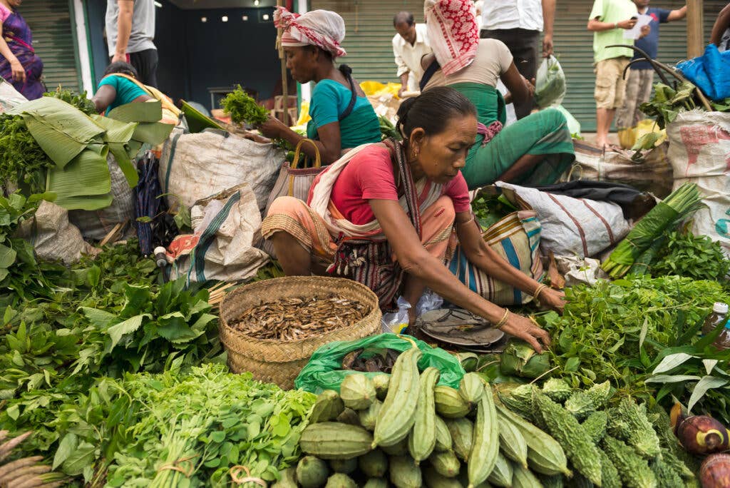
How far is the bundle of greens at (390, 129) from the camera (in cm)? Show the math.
Endpoints: (377, 117), (401, 139)
Physical size ≈ 26.3 cm
Size in the image = sqrt((401 - 377)^2 + (139 - 117)^2) = 33 px
Focal length ≈ 530 px
Distance from the camera = focal length * physical size / size in the image = 530 * 26.3 / 33 = 422.4 cm
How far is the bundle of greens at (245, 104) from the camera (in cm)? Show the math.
Endpoints: (225, 95), (260, 125)
Physical size ≈ 32.1 cm
Size in the image = sqrt((260 - 225)^2 + (125 - 95)^2) = 46 px
Distance from the camera = focal length * physical size / size in the image = 530 * 32.1 / 46 = 369.8 cm
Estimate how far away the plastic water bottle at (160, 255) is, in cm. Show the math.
Endpoints: (159, 246), (161, 267)
Physical size ≈ 13.1 cm
Size in the image = sqrt((161 - 159)^2 + (267 - 246)^2) = 21 px
Distance from the camera = focal length * physical size / size in the image = 530 * 13.1 / 21 = 330.6 cm
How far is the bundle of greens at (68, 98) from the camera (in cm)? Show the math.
Endpoints: (46, 91), (97, 113)
Physical size ≈ 37.5 cm
Size in the image = sqrt((97 - 46)^2 + (113 - 91)^2) = 56 px
Distance from the camera = focal length * physical size / size in the image = 530 * 37.5 / 56 = 354.9 cm
